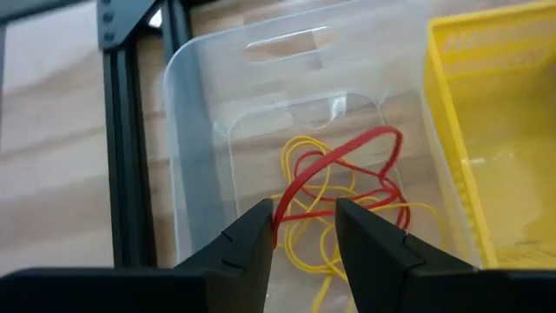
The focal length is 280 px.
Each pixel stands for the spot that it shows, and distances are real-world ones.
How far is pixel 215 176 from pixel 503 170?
0.659ft

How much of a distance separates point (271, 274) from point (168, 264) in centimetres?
7.6

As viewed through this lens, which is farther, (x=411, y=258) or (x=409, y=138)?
(x=409, y=138)

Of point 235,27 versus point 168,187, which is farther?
point 235,27

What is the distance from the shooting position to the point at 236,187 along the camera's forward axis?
0.21m

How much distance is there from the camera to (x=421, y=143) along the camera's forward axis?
20.1 cm

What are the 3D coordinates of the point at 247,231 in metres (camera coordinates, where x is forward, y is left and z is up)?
(0.075, 0.009, -0.019)

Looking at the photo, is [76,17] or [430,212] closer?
[430,212]

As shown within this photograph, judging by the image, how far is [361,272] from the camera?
0.08 m

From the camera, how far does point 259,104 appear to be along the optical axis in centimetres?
22.5

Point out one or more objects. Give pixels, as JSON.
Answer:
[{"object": "red rubber band", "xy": [366, 138]}, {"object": "clear plastic tub", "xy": [195, 149]}, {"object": "thin yellow rubber bands", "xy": [284, 162]}]

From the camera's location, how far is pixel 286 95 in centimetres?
22.4

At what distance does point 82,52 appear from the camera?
0.25 meters

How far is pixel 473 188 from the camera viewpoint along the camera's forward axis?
0.454 feet

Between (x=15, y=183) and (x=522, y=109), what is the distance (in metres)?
0.40

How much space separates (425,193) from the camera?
0.630ft

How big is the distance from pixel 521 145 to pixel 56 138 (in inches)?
14.08

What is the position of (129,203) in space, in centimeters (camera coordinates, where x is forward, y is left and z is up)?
(20.0, 10.8, -3.1)
